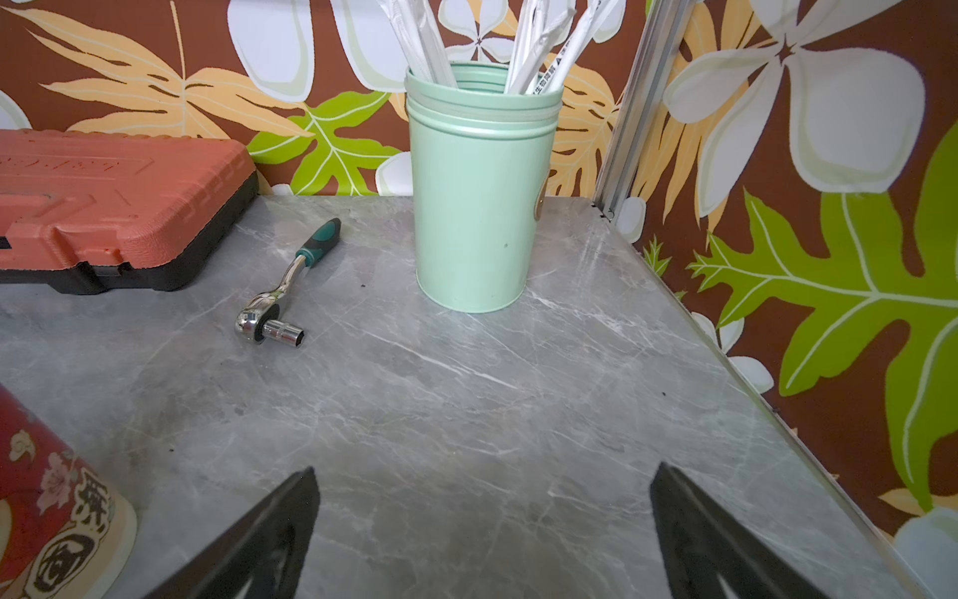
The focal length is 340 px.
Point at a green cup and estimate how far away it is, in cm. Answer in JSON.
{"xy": [480, 134], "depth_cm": 20.0}
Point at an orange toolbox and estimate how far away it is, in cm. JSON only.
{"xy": [118, 208], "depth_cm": 25.3}
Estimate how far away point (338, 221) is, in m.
0.342
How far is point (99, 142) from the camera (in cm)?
33.5
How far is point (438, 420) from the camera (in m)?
0.216
